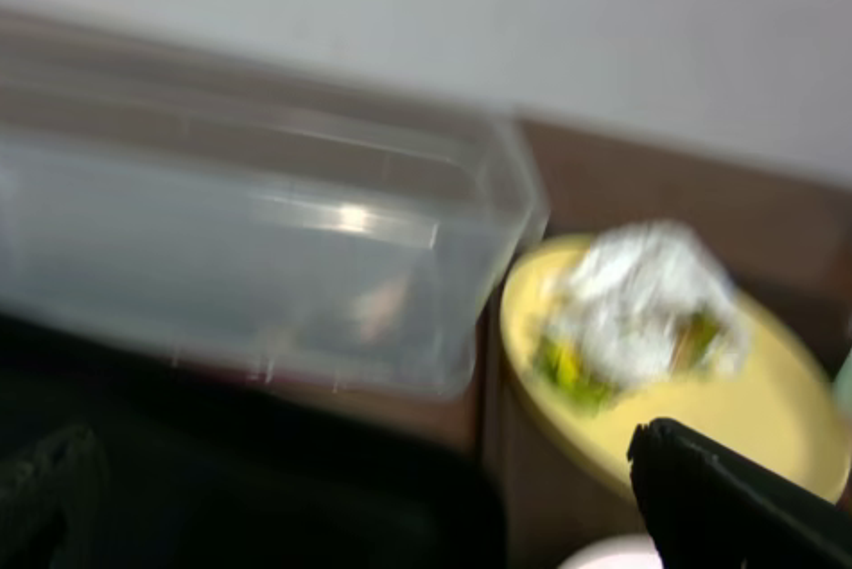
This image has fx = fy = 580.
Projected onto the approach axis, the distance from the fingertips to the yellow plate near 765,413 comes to 18 cm.
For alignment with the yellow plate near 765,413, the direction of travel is right.
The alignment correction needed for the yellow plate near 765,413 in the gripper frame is 22 cm to the right and 15 cm down.
